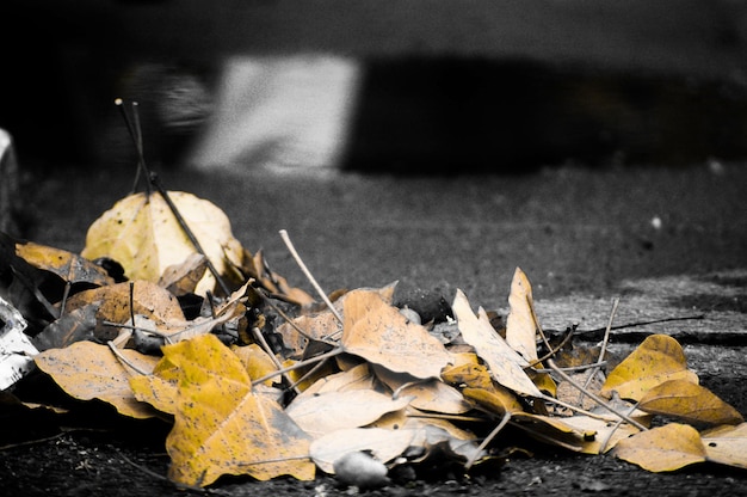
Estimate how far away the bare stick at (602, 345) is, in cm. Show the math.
Edges: (616, 297), (598, 381)
Real span ~ 4.9 cm
Apparent span = sqrt((616 - 598)**2 + (381 - 297)**2) = 86 px
Focal length ~ 4220 px
Depth = focal length * real span / apparent span = 4220 * 4.9 / 86 = 240.4 cm
